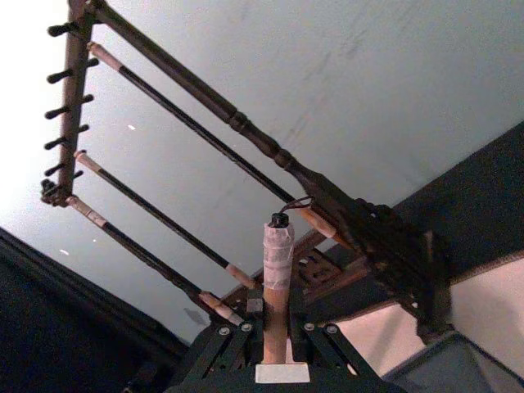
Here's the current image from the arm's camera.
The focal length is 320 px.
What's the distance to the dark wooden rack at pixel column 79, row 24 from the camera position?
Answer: roughly 22.1 centimeters
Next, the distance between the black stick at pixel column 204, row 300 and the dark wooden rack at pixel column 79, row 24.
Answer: roughly 29.4 centimeters
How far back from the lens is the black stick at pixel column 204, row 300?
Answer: roughly 37.9 centimeters
